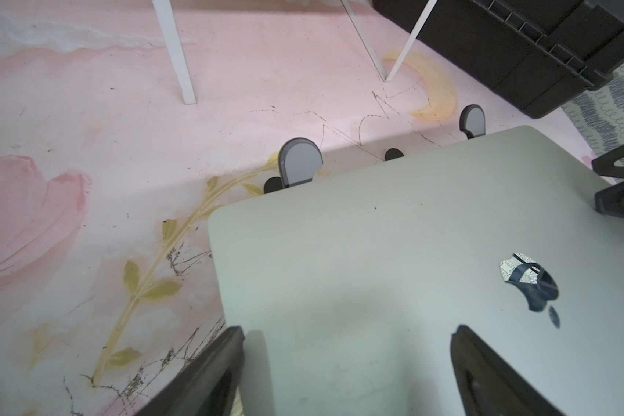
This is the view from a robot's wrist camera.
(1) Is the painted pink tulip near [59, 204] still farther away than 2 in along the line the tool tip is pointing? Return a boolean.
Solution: True
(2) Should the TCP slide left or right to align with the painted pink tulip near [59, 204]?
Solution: Left.
